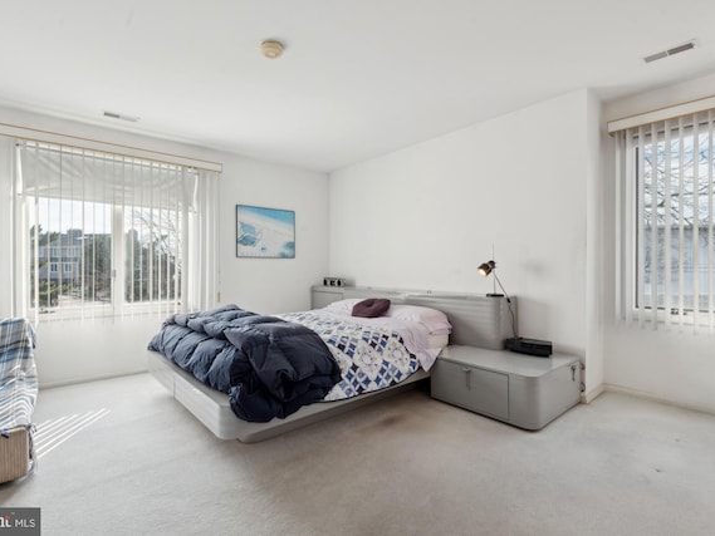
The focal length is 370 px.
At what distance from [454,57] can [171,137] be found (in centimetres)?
311

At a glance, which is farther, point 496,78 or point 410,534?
point 496,78

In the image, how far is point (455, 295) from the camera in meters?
3.62

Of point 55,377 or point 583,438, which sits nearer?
point 583,438

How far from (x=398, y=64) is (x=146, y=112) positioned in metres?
2.38

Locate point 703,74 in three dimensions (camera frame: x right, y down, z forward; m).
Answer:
(2.62, -1.47, 2.80)

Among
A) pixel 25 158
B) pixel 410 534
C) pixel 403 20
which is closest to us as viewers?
pixel 410 534

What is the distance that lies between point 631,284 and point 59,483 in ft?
13.8

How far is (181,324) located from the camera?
10.3ft

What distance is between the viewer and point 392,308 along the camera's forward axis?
379 centimetres

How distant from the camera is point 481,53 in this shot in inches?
98.3

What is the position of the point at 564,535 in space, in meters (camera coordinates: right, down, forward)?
(0.88, 1.13, 1.56)

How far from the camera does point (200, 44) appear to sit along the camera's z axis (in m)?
2.37

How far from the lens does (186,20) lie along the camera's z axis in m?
2.14

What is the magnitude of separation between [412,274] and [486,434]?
7.13ft

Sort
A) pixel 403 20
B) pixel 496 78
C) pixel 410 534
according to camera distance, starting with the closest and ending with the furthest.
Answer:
pixel 410 534 < pixel 403 20 < pixel 496 78

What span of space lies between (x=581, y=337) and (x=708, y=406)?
988 mm

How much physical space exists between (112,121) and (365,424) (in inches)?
144

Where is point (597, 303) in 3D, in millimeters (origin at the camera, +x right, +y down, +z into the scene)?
(2103, 308, 3228)

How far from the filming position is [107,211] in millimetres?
3732

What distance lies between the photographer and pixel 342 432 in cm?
255

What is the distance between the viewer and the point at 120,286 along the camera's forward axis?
3.81m

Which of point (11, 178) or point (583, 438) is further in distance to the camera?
point (11, 178)
